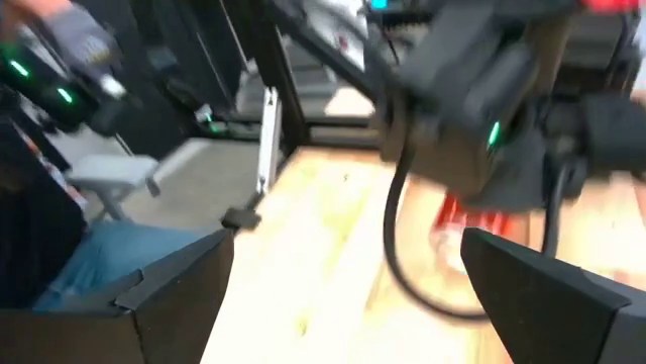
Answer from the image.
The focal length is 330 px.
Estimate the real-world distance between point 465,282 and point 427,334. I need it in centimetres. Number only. 6.5
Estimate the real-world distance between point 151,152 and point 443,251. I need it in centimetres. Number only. 222.1
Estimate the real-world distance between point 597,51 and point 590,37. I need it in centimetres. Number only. 1.3
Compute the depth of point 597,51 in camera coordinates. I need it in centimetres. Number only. 28.1
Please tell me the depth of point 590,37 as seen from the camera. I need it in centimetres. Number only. 27.9
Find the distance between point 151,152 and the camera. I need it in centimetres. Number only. 215.5
